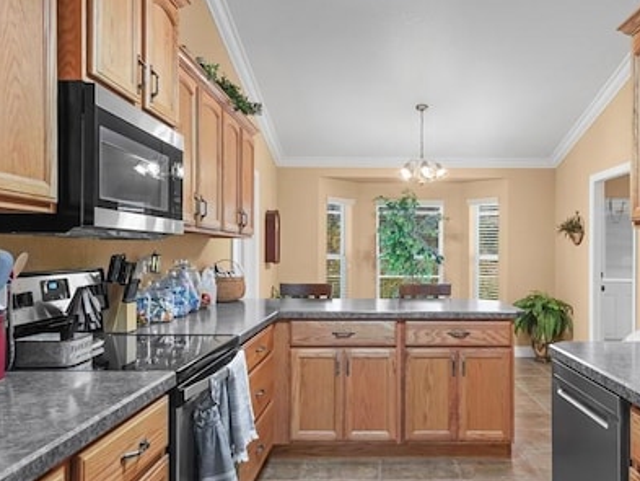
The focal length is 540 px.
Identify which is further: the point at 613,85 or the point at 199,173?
the point at 613,85

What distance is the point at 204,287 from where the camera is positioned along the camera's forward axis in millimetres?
3430

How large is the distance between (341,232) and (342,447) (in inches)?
162

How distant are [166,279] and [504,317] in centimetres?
191

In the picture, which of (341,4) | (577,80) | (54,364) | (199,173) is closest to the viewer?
(54,364)

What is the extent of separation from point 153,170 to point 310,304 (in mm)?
1905

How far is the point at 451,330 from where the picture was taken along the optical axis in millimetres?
3156

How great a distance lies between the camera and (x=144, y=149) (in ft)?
6.37

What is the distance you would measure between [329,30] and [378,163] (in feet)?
8.15

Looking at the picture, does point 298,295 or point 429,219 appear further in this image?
point 429,219

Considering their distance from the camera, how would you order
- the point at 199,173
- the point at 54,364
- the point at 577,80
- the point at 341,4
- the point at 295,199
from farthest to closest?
the point at 295,199 → the point at 577,80 → the point at 341,4 → the point at 199,173 → the point at 54,364

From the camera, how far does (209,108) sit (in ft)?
9.95

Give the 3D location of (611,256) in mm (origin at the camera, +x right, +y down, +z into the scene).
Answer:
(3251, 179, 5709)

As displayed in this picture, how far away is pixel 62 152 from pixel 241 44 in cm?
317

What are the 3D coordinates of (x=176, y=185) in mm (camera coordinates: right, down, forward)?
(-558, -220, 2247)

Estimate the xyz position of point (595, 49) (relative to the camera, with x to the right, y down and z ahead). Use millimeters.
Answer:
(2229, -1544, 4175)

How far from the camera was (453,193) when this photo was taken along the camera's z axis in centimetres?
717

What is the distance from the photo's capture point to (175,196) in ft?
7.35

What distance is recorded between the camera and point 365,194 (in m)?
7.33

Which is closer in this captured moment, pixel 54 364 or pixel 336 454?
pixel 54 364

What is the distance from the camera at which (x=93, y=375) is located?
1540 mm

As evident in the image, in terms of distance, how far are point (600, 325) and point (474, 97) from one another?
2583 millimetres

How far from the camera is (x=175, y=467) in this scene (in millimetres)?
1610
